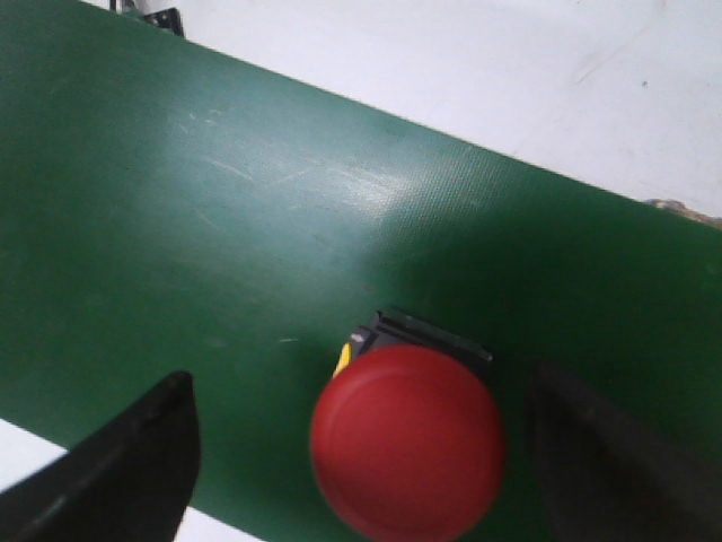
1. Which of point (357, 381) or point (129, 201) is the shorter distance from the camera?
Point (357, 381)
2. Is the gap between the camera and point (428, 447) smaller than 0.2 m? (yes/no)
Yes
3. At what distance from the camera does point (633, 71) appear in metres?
0.236 m
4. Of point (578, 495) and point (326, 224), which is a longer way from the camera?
Point (326, 224)
